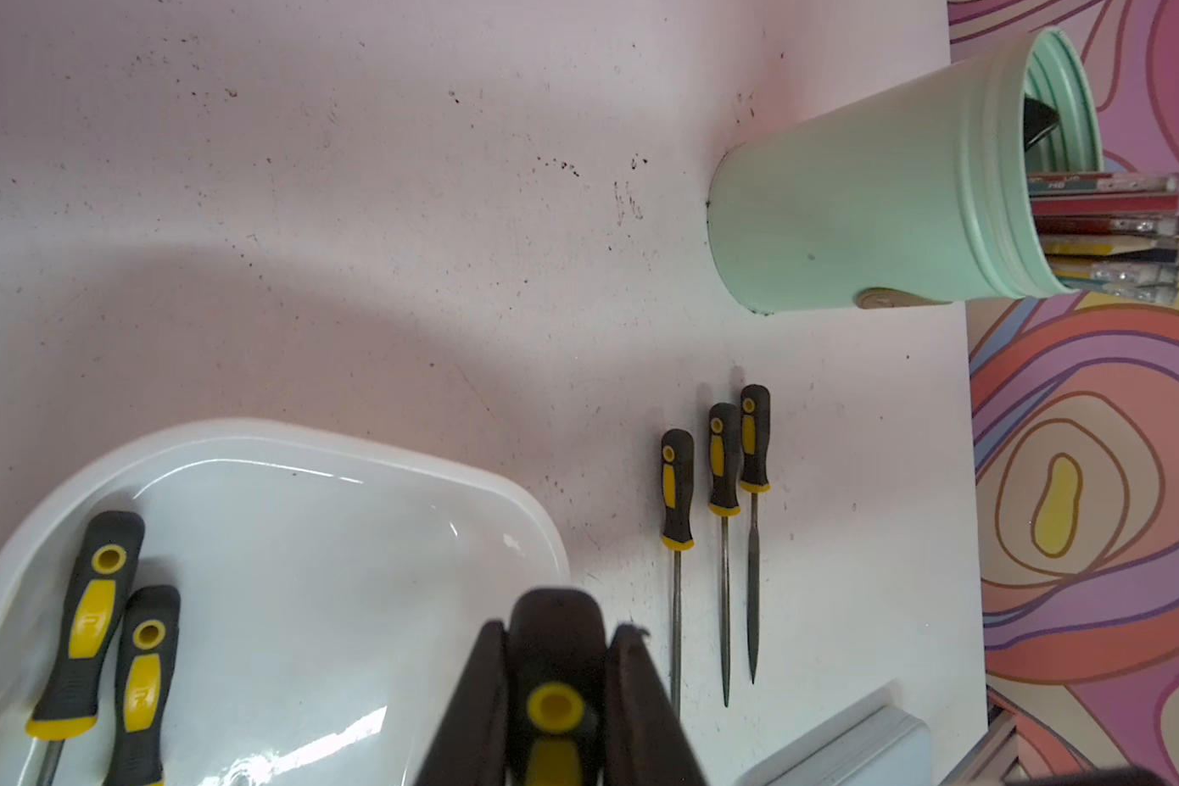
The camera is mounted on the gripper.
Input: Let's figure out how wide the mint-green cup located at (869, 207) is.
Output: 99mm.
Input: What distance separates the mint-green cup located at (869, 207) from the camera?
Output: 271mm.
